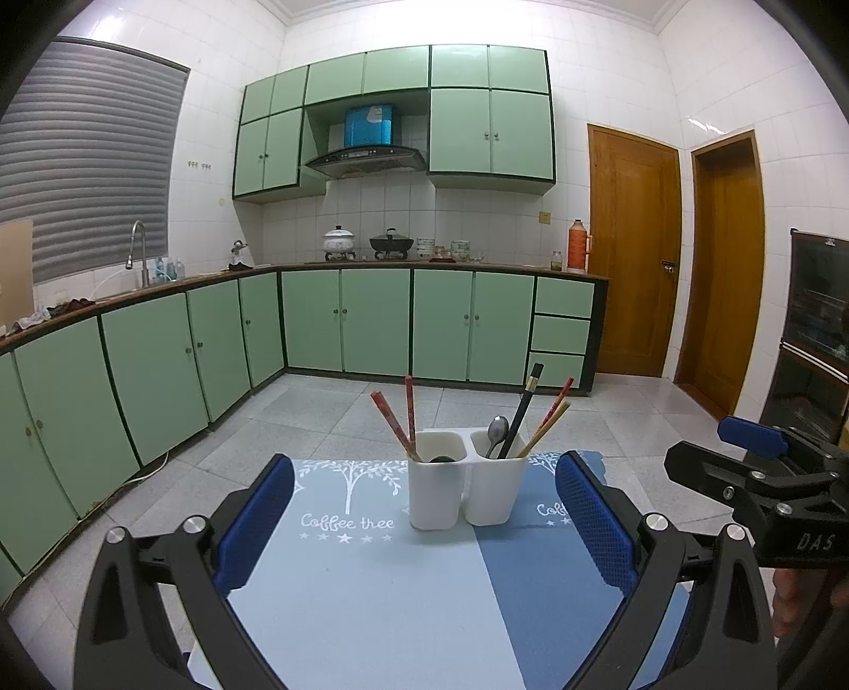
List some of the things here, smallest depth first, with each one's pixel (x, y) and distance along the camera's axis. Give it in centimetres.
white utensil holder: [455, 471], 35.8 cm
metal spoon: [498, 429], 42.2 cm
orange thermos: [579, 242], 177.2 cm
glass jar: [556, 260], 180.7 cm
range hood: [360, 161], 182.2 cm
brown wooden door: [635, 210], 195.5 cm
white cooking pot: [339, 240], 208.7 cm

